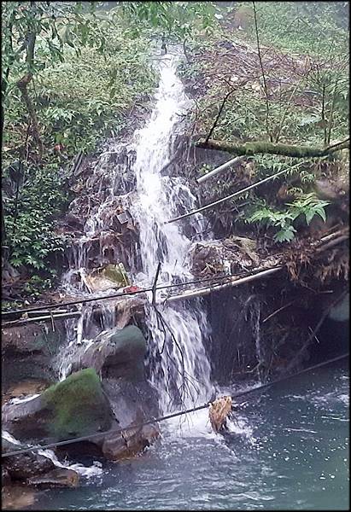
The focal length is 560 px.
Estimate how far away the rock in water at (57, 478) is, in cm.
323.0
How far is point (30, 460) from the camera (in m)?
3.269
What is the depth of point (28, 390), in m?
3.930
